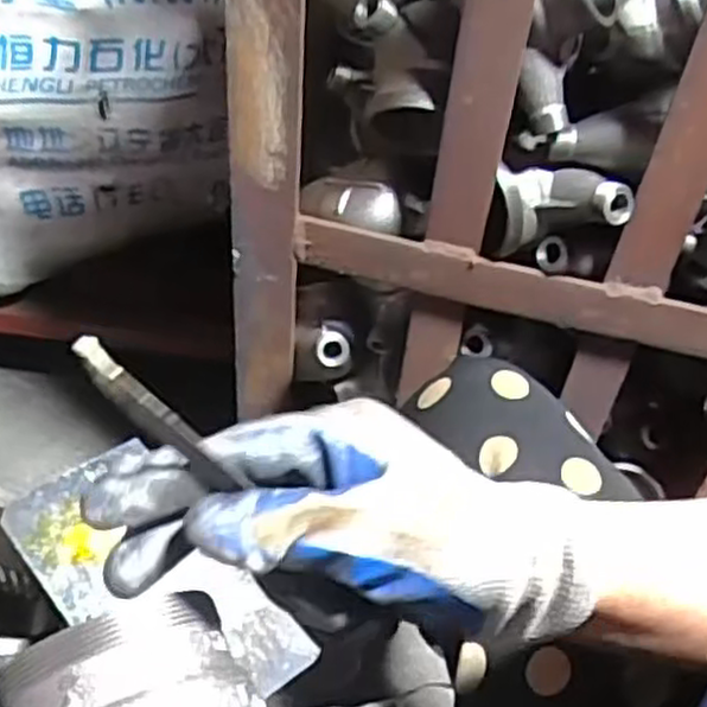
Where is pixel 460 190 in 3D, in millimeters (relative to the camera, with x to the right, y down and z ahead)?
(73, -111, 593)

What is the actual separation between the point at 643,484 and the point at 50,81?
658 millimetres

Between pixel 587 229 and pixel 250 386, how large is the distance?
0.332 meters

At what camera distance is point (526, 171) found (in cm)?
58.8

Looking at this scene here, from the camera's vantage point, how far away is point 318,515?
0.276 m

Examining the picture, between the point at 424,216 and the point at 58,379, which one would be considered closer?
the point at 424,216

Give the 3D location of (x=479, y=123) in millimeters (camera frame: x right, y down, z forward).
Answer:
(82, -149, 567)

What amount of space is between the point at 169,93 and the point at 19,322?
0.331 metres

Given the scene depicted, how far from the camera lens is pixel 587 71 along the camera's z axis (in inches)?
22.42

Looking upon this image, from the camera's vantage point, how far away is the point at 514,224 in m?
0.617

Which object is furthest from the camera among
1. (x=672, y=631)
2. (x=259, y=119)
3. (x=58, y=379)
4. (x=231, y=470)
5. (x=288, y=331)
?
(x=58, y=379)

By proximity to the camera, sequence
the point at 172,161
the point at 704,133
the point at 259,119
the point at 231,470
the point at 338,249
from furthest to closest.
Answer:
the point at 172,161 > the point at 338,249 > the point at 259,119 > the point at 704,133 > the point at 231,470

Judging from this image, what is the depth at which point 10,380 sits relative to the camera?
1101 millimetres

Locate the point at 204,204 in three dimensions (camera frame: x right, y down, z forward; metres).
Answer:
(-0.176, -0.176, 1.040)

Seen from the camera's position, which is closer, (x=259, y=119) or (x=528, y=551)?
(x=528, y=551)

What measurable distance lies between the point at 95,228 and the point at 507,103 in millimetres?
576

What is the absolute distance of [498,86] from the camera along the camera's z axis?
557 mm

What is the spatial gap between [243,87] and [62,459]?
0.605 metres

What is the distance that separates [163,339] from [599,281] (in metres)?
0.571

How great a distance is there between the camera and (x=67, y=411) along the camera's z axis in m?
1.060

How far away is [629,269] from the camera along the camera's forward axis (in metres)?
0.589

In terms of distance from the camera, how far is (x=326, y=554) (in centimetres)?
27.4
